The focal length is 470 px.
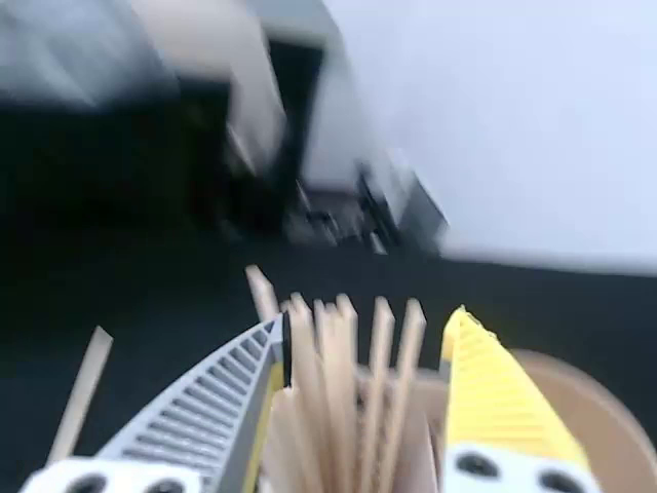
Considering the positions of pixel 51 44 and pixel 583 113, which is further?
pixel 583 113

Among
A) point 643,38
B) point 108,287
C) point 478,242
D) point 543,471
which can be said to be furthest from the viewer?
point 478,242

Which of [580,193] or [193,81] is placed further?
[580,193]

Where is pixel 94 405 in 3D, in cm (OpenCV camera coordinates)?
(-16.0, 11.8, 33.7)

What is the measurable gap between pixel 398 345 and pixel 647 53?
0.674 meters

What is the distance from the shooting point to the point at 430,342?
0.449 metres

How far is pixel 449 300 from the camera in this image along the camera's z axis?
1.646 feet

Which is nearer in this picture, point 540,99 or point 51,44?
point 51,44

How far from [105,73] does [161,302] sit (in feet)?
0.639

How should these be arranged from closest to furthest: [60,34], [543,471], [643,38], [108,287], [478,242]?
[543,471] → [60,34] → [108,287] → [643,38] → [478,242]

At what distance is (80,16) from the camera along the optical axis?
0.330 meters

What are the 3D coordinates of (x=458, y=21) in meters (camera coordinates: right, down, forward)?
(0.356, -0.554, 1.184)

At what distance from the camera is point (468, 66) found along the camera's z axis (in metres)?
1.151

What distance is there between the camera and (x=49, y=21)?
326mm

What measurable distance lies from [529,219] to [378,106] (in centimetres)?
76.3

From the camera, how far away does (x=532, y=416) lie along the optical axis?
0.283ft

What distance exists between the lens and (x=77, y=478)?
0.069 meters

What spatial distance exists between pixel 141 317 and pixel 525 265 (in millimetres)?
447

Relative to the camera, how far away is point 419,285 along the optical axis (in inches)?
20.15

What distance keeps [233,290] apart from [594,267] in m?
0.468

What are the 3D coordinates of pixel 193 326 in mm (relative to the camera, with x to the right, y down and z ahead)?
(-108, 74, 408)

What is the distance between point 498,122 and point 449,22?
0.344m

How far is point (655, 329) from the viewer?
53.6cm
